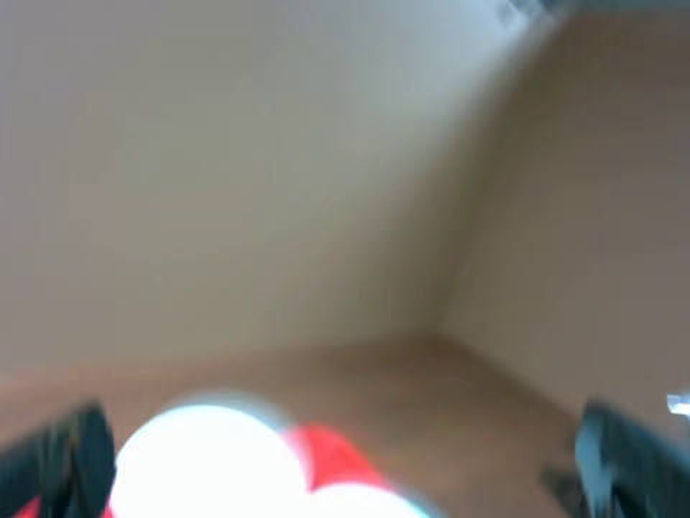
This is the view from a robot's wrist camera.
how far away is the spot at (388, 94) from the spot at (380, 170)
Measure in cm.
12.4
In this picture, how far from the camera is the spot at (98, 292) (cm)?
59.2
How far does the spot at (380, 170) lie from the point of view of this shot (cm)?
79.2
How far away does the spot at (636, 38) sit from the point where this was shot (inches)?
31.1
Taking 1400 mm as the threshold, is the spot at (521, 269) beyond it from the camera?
no
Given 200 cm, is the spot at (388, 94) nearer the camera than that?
yes
